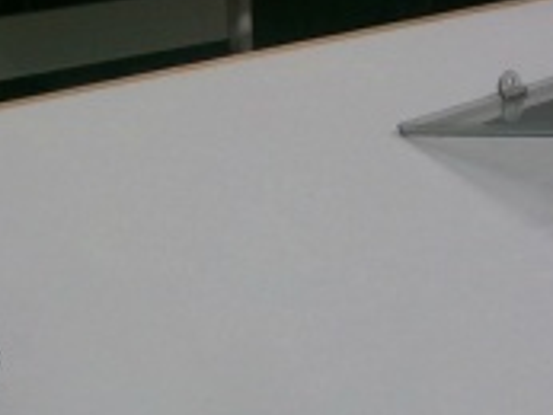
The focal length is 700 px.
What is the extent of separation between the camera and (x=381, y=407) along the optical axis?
18.6 cm

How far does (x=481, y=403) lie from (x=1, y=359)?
0.455 feet

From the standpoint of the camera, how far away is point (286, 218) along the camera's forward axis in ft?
0.909

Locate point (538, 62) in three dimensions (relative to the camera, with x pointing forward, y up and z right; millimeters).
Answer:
(451, 94, 168)

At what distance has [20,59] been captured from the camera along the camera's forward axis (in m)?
0.978

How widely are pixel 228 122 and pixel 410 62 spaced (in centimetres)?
15.3

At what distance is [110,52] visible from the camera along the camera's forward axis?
103.2cm

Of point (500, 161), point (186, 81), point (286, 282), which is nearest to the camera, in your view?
point (286, 282)

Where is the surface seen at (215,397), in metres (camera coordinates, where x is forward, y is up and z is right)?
(0.190, -0.052, -0.017)

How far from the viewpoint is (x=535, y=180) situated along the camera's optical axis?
0.302 meters

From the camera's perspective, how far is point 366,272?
0.793ft

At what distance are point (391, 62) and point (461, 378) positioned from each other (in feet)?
0.982

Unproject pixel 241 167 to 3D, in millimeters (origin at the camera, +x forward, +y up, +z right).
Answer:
(317, 18, -16)

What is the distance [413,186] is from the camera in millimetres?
299

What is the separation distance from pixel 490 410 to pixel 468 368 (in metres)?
0.017

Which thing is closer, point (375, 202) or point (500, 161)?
point (375, 202)

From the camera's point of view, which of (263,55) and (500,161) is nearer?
(500,161)

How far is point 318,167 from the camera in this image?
31.8 centimetres

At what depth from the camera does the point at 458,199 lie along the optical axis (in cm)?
28.7

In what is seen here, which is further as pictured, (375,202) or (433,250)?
(375,202)

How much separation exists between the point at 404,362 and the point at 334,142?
16.1 cm

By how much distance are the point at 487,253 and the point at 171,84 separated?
0.789 feet

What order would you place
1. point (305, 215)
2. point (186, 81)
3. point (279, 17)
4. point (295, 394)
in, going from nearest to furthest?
point (295, 394) < point (305, 215) < point (186, 81) < point (279, 17)
